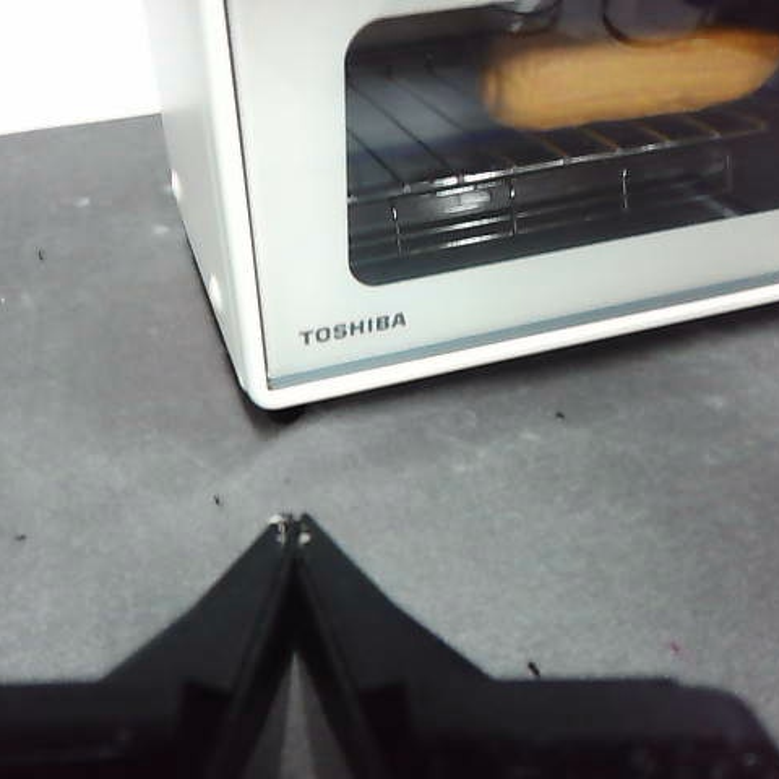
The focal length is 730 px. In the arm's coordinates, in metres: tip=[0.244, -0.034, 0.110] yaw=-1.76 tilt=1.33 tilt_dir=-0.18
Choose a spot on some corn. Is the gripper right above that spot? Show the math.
Corn: pixel (635, 77)
Spot straight below the gripper: below the picture
Error right in the picture ≈ 0.115 m
Error up in the picture ≈ 0.174 m
Picture right, in the arm's axes = (cos(yaw), sin(yaw)) = (cos(-1.76), sin(-1.76)) = (-0.188, -0.982)
Picture up, in the arm's axes = (-sin(yaw), cos(yaw)) = (0.982, -0.188)
Move = error right × picture right + error up × picture up = 0.115 × (-0.188, -0.982) + 0.174 × (0.982, -0.188) = (0.149, -0.146) m
New position = tip + move = (0.244, -0.034) + (0.149, -0.146) = (0.393, -0.180) m
Length of the move = √(0.149² + (-0.146)²) = 0.209 m
Lined up (within 0.02 m)? 0.209 ≥ 0.02, so no
